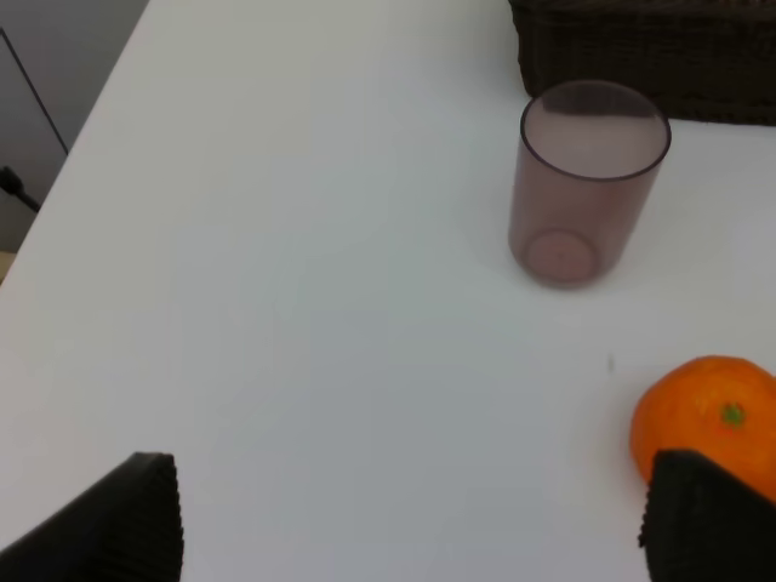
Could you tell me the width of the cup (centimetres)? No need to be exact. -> approximately 7 centimetres
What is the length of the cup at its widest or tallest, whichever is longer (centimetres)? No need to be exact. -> approximately 11 centimetres
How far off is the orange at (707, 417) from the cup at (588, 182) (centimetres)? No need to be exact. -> approximately 11 centimetres
